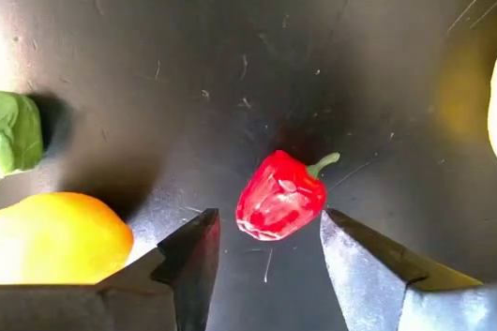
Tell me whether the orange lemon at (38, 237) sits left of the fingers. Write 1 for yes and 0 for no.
1
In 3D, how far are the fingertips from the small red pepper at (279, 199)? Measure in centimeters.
1.2 cm
